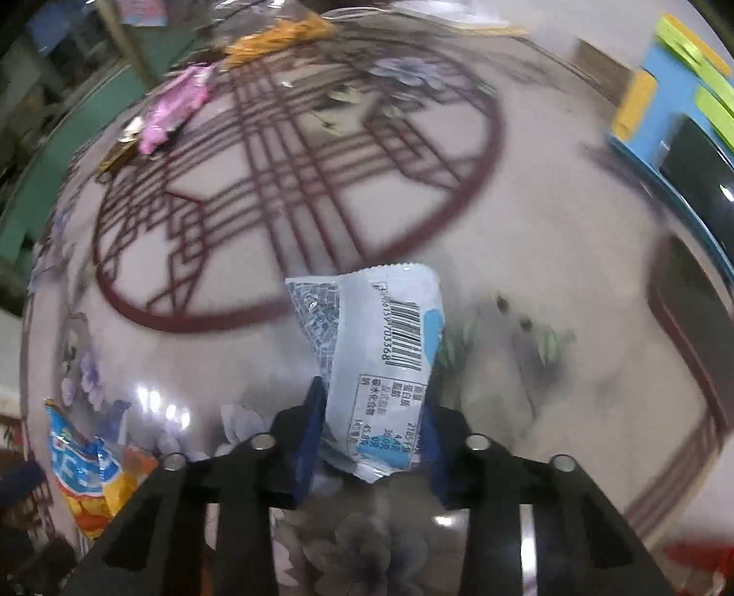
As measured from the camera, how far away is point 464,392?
12.8 cm

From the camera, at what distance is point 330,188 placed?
0.181 metres

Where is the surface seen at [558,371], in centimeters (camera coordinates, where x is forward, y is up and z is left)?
(12.5, -3.6, -9.7)

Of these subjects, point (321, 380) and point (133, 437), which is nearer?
point (321, 380)

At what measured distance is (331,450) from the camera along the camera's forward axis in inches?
4.05

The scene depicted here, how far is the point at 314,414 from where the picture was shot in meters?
0.095

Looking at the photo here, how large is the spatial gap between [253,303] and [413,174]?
126mm

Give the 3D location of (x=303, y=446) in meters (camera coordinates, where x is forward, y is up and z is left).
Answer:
(0.078, -0.043, 0.019)

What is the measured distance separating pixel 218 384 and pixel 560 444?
18.1cm

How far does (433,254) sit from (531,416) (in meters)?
0.098

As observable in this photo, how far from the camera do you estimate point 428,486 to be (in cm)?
11.3

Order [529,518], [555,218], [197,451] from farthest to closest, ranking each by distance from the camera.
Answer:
[555,218] → [197,451] → [529,518]

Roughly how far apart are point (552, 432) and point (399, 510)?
83 millimetres

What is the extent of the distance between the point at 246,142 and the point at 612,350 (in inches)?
12.04

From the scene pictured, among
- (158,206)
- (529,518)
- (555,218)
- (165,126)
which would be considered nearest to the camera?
(529,518)

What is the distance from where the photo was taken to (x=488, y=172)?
175mm

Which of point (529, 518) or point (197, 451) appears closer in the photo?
point (529, 518)

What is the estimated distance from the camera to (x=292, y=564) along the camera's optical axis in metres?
0.101

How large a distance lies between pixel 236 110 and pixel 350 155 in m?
0.170

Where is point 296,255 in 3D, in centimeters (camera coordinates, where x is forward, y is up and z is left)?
(16.5, 2.5, 4.0)

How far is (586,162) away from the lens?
0.176 metres

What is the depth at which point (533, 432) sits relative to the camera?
11.6cm
